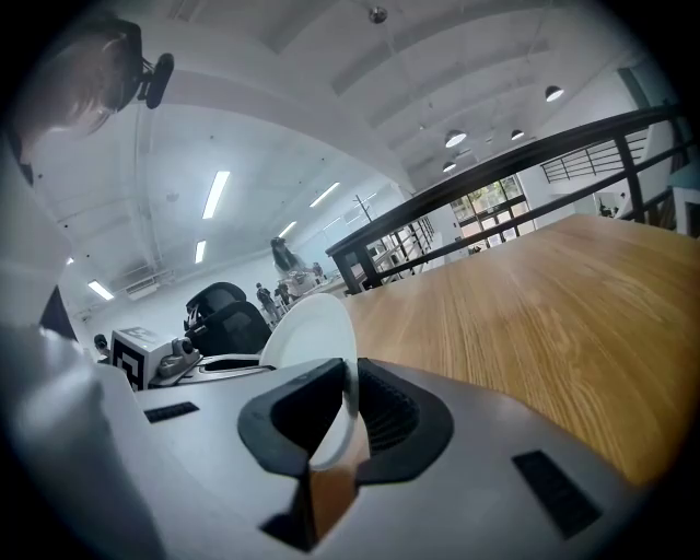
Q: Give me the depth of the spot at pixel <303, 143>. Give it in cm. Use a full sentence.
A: Looking through the camera, the spot at pixel <303, 143> is about 303.5 centimeters away.
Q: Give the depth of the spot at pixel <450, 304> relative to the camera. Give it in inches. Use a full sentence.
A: In this image, the depth of the spot at pixel <450, 304> is roughly 11.7 inches.
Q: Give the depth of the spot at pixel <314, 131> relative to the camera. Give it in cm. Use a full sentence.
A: Looking through the camera, the spot at pixel <314, 131> is about 128.5 centimeters away.
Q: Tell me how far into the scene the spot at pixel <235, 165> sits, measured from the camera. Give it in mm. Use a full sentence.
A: The range from the camera to the spot at pixel <235, 165> is 2530 millimeters.
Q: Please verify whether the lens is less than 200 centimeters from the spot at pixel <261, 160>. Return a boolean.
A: False
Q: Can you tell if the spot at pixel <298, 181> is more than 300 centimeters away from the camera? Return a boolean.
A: True
